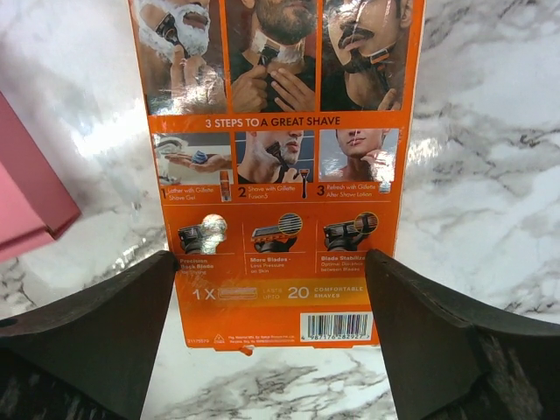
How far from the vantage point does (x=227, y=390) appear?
0.718 feet

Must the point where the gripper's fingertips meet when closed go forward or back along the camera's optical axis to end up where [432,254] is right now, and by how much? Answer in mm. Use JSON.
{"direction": "forward", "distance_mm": 29}

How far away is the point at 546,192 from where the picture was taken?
0.165 meters

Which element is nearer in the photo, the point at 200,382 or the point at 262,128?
the point at 262,128

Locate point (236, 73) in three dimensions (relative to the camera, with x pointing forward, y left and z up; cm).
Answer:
(12.0, 1.6, 4.9)

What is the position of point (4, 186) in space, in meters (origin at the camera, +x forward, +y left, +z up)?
(0.137, 0.112, 0.010)

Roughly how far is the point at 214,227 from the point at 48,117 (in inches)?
3.55

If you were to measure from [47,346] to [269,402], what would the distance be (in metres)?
0.186

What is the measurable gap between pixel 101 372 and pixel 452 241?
0.534ft

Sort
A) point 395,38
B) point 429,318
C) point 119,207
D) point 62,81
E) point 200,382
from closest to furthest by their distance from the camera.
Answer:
point 429,318
point 395,38
point 62,81
point 119,207
point 200,382

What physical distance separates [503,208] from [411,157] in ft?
0.184

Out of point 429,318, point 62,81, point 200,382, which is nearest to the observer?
point 429,318

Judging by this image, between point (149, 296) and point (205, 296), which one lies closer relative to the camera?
point (149, 296)

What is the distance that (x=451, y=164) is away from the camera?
15.9cm

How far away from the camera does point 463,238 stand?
0.175 m

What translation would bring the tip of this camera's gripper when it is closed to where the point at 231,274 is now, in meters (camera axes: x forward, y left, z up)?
(0.004, 0.017, -0.008)

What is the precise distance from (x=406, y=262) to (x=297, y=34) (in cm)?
12.4

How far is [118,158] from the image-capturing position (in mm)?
158

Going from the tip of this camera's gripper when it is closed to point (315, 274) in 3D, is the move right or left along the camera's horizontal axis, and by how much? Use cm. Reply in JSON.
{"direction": "right", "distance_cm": 2.1}

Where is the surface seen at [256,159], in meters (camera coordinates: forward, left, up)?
(0.132, 0.010, 0.020)

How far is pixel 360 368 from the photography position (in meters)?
0.211

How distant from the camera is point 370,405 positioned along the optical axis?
22.5 centimetres

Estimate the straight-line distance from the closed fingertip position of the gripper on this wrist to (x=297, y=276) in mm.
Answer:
16

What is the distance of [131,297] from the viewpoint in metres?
0.107

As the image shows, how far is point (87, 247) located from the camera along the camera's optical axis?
0.580 ft

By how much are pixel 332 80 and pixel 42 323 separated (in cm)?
11.0

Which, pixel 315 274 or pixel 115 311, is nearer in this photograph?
pixel 115 311
